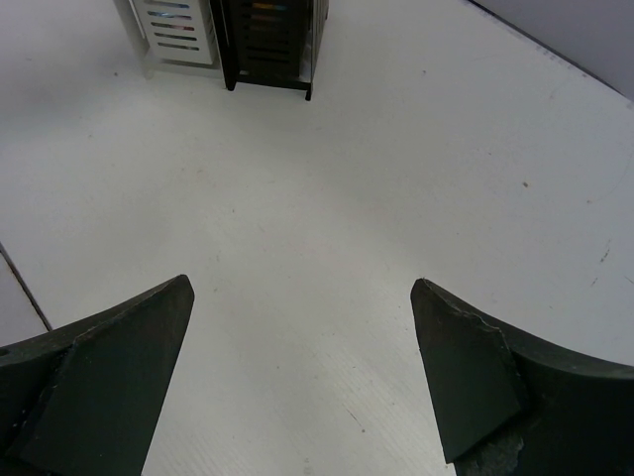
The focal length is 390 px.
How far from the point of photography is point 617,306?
0.388m

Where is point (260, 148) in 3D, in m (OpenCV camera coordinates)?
(-0.068, -0.113, 0.458)

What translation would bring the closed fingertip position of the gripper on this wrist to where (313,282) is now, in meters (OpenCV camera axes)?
(0.003, 0.021, 0.236)

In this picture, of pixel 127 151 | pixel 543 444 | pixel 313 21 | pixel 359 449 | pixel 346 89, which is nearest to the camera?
pixel 543 444

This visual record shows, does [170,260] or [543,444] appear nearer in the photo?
[543,444]

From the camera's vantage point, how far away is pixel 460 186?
1.460ft

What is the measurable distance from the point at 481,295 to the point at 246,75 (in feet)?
1.257

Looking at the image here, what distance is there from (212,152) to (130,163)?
0.305 feet

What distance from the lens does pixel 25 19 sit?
54.1cm

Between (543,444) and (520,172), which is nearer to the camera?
(543,444)

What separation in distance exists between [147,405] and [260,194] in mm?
332

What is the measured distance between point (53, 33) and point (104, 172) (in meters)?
0.264

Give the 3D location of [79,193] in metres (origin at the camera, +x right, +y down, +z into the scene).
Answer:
(-0.259, -0.054, 0.419)

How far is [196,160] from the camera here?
446 mm

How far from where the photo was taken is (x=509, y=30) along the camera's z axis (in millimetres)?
582

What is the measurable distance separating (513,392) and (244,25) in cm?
45.4

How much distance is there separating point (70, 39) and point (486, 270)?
0.613 metres

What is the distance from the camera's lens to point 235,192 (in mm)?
428

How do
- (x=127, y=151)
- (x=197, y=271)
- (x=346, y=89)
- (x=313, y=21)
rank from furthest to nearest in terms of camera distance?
(x=346, y=89) → (x=127, y=151) → (x=313, y=21) → (x=197, y=271)

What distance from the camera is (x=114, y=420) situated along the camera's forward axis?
9.4 cm

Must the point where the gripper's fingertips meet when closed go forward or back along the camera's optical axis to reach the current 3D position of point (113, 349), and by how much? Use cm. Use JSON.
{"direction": "back", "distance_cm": 5.6}

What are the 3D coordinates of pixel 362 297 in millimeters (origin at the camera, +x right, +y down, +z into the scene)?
(44, 53, 381)

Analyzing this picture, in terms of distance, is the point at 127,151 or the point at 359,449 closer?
the point at 359,449

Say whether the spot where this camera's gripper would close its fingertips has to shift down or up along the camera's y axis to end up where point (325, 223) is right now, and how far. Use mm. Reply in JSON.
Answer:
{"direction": "up", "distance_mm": 38}

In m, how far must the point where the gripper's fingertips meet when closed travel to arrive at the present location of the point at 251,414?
0.227

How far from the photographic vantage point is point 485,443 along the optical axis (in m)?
0.088

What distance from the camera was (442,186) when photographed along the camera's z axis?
0.444 meters
